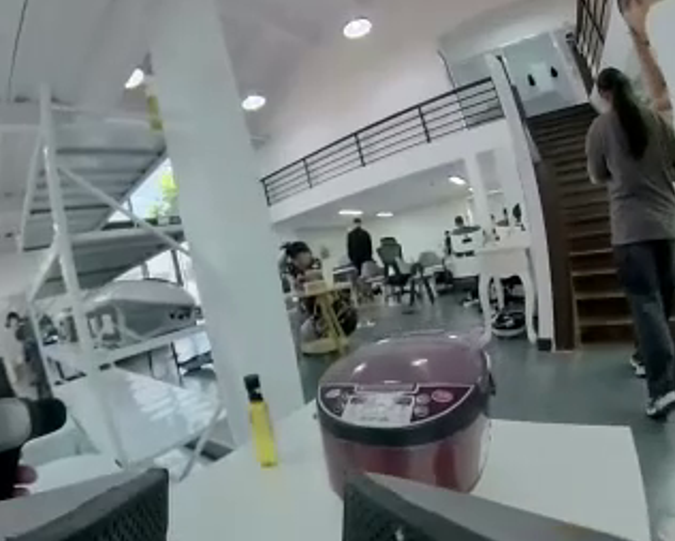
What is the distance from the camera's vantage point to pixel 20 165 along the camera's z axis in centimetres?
223.2

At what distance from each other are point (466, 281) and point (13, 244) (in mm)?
7421

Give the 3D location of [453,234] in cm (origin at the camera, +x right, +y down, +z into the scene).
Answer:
(199.7, -63.4, 569.6)

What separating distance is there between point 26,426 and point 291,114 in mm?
8723

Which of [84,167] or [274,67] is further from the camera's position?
[274,67]

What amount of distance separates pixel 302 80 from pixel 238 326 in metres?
8.045

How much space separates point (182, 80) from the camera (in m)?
1.018

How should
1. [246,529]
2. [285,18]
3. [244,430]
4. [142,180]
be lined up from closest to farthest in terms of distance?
[246,529] < [244,430] < [142,180] < [285,18]

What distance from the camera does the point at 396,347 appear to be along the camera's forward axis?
1.829 feet

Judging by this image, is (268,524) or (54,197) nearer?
(268,524)

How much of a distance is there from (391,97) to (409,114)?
0.556 metres

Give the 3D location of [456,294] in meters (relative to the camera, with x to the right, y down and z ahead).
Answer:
(1.944, 0.353, 5.388)

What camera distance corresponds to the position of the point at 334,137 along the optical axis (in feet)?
24.407

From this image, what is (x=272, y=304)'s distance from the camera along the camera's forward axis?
116.4cm

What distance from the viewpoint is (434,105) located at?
6.392 meters

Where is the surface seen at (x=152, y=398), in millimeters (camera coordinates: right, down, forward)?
(-1001, 708, 1486)

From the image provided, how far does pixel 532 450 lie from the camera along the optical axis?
546mm

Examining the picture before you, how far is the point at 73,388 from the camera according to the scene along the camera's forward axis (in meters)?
1.783

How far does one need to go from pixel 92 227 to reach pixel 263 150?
23.221ft

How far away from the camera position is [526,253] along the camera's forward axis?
8.018 ft

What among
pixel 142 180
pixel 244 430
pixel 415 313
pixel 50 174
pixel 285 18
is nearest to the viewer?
pixel 50 174

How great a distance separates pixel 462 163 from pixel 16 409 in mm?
7104

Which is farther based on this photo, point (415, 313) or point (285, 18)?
point (285, 18)
